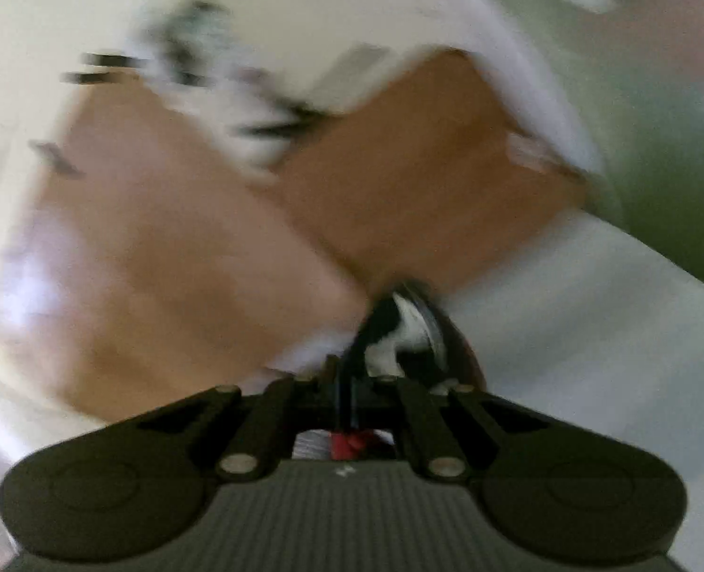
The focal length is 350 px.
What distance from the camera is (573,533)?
34mm

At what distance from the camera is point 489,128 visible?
1.208 ft

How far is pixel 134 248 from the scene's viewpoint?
47.4 cm

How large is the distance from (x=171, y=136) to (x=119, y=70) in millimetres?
157

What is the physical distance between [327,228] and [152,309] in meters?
0.332

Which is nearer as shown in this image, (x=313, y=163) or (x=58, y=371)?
(x=313, y=163)

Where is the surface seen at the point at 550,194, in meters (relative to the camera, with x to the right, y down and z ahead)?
(0.244, -0.114, 0.373)

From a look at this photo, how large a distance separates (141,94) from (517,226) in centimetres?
54.8

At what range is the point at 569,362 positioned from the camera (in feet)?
0.861

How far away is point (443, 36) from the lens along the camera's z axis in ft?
1.063

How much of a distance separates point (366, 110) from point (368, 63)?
2.37 inches

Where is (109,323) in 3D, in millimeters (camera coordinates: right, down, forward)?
(-446, 66, 529)

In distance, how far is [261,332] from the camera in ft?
1.709

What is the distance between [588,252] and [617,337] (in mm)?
121

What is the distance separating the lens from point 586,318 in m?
0.276

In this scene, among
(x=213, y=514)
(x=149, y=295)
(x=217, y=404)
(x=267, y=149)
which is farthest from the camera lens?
(x=149, y=295)

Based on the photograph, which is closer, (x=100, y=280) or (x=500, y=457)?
(x=500, y=457)

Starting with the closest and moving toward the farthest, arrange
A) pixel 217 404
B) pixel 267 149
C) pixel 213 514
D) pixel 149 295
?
pixel 213 514, pixel 217 404, pixel 267 149, pixel 149 295

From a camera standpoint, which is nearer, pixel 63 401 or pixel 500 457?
pixel 500 457

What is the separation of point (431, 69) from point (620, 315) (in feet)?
1.093

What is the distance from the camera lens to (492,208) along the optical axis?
1.341 feet

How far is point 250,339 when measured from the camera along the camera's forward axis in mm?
530

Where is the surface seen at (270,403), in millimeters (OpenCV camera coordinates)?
(-20, 29, 82)
